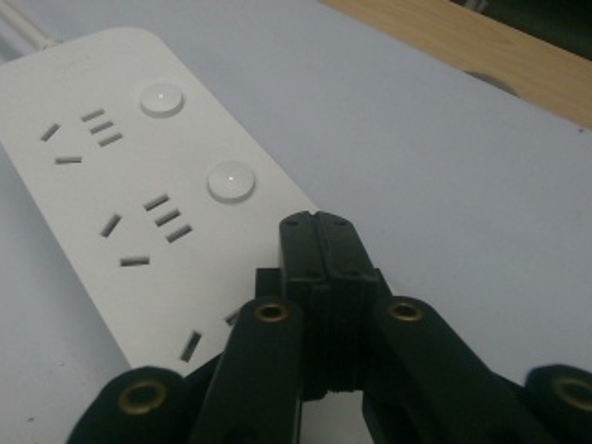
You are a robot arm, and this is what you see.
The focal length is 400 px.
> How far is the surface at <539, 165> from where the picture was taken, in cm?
19.0 centimeters
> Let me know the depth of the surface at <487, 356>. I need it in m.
0.140 meters
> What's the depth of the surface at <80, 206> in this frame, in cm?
11.1 centimeters
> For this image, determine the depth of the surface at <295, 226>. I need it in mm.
96 millimeters
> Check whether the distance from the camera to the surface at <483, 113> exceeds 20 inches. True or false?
false
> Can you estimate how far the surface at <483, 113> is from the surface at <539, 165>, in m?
0.035 meters
